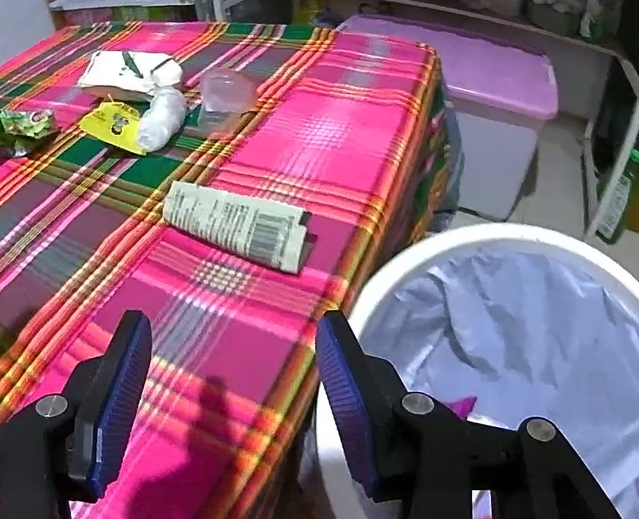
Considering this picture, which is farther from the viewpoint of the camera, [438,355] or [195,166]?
[438,355]

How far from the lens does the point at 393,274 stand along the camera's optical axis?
0.245m

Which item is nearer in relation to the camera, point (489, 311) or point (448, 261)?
point (448, 261)

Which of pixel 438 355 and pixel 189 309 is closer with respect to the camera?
pixel 189 309

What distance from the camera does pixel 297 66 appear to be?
1.262 ft

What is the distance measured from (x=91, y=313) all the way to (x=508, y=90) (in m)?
0.817

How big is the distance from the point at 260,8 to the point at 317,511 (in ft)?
4.150

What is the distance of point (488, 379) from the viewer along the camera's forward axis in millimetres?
328

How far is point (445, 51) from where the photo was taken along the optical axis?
0.864 meters

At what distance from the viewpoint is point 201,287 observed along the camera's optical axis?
209 mm

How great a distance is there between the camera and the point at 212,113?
307mm

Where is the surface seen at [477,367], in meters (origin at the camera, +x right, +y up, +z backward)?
(0.131, -0.088, -0.329)

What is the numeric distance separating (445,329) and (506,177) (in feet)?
2.165

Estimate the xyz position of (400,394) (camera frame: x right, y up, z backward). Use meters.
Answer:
(0.018, -0.028, -0.087)

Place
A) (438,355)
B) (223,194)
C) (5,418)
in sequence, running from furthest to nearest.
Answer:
(438,355), (223,194), (5,418)

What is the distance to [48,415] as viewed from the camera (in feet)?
0.213

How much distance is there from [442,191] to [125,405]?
0.497m

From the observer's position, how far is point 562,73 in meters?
1.058

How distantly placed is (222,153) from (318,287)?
0.132 m

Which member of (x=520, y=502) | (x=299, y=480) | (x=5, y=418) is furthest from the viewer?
(x=299, y=480)

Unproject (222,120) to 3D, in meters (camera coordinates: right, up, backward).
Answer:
(-0.072, 0.106, -0.313)

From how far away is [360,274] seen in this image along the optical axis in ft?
0.743

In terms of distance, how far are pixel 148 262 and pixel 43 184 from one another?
0.134 meters
